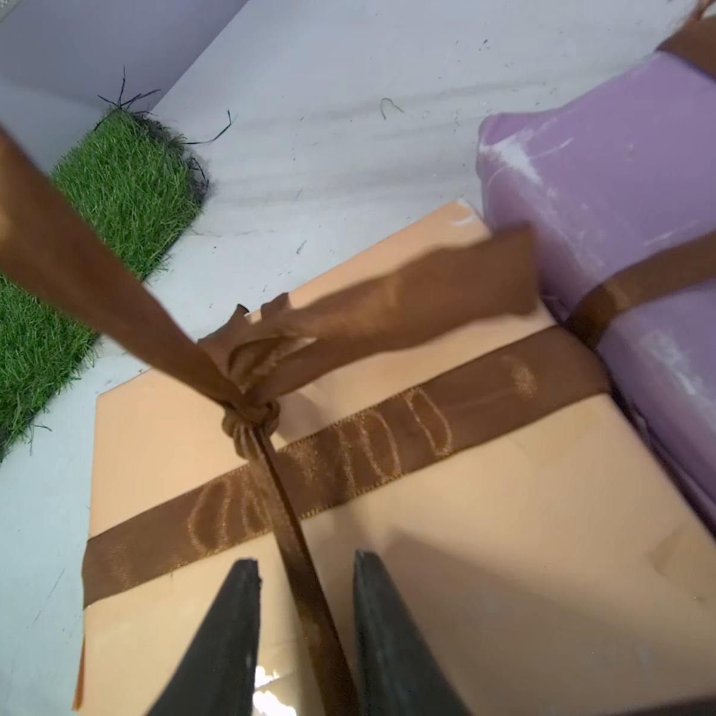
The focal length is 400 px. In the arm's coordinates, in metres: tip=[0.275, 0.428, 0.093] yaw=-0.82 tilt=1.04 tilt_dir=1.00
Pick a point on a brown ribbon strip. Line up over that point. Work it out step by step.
Brown ribbon strip: pixel (533, 376)
Where the gripper would land: (319, 581)
Error right in the picture ≈ 0.060 m
Error up in the picture ≈ 0.044 m
Picture right, in the arm's axes = (cos(yaw), sin(yaw)) = (cos(-0.82), sin(-0.82)) = (0.682, -0.731)
Picture up, in the arm's axes = (-sin(yaw), cos(yaw)) = (0.731, 0.682)
Move = error right × picture right + error up × picture up = 0.060 × (0.682, -0.731) + 0.044 × (0.731, 0.682) = (0.073, -0.014) m
Target = tip + move = (0.275, 0.428) + (0.073, -0.014) = (0.348, 0.414) m
Length of the move = √(0.073² + (-0.014)²) = 0.074 m
Lined up before moving (within 0.02 m)? 0.074 ≥ 0.02, so no
